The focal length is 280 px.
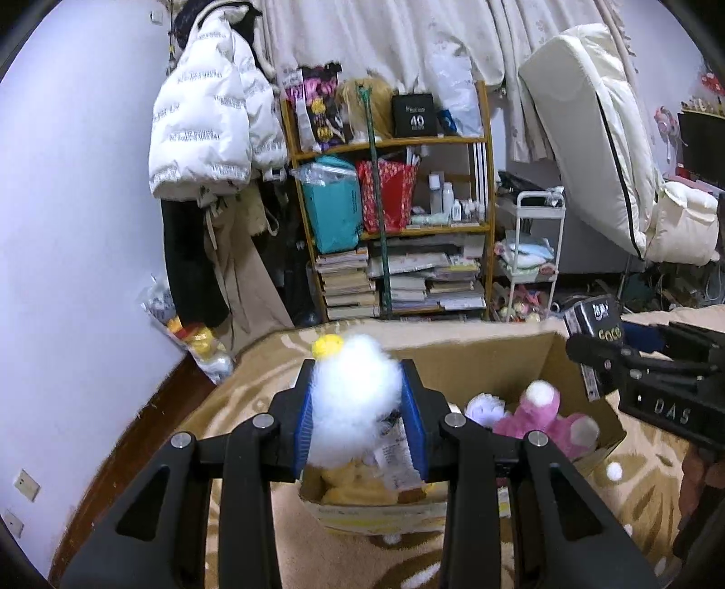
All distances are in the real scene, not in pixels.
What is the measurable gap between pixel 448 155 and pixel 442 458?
1.25 metres

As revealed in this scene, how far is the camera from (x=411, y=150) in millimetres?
858

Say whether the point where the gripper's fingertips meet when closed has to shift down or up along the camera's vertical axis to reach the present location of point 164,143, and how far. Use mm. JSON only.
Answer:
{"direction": "up", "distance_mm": 405}

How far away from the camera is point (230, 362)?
101.1 centimetres

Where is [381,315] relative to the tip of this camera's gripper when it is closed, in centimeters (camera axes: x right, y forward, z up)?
(9.1, 98.1, -4.3)

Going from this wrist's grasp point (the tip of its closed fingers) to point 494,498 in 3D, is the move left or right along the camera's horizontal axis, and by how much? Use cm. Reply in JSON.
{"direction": "right", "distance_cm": 3.2}

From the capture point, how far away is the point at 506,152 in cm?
101.6

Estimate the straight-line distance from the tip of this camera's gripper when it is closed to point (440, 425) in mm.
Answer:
60

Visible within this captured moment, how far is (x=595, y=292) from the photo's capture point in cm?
109.4

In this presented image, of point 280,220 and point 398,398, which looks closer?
point 398,398

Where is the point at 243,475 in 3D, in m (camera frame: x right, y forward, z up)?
(-0.029, 0.055, -0.045)

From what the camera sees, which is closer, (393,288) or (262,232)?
(262,232)

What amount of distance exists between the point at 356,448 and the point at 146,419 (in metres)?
1.14

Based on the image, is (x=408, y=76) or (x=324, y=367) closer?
(x=324, y=367)

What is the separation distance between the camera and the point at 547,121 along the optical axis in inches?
30.14

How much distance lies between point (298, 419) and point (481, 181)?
1214mm

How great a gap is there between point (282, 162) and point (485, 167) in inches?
29.70

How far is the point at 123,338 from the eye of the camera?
2.429 feet

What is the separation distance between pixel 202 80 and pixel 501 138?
46.44 inches

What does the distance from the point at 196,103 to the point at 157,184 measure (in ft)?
0.78

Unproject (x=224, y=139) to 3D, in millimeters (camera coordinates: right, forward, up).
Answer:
(-340, 568, 396)

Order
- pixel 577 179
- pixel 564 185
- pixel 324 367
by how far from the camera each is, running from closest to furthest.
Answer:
pixel 324 367
pixel 577 179
pixel 564 185

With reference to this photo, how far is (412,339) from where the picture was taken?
0.47 meters

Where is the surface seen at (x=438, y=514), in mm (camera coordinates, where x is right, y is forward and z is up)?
(54, 140, -148)

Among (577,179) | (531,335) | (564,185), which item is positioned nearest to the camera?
(531,335)

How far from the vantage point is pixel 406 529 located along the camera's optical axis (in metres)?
0.17

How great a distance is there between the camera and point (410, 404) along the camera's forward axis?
90 millimetres
